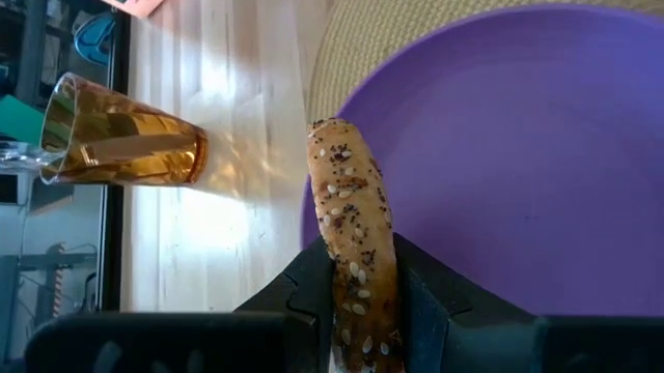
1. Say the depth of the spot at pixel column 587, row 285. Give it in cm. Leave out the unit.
13.1
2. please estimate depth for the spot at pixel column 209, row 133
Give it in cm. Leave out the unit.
33.2
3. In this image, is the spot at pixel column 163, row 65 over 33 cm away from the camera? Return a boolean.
True
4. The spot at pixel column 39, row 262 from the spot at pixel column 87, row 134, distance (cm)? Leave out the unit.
360.4
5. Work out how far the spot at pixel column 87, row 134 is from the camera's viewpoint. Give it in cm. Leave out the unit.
24.9
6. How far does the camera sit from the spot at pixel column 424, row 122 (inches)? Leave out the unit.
7.1
